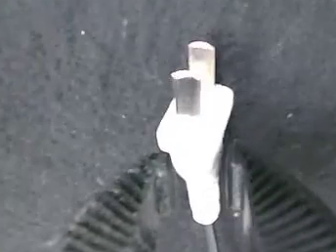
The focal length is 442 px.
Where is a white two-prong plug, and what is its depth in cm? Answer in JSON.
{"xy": [195, 130], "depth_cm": 10.8}
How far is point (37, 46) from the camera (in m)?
0.110
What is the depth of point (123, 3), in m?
0.104
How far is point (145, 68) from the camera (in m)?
0.112
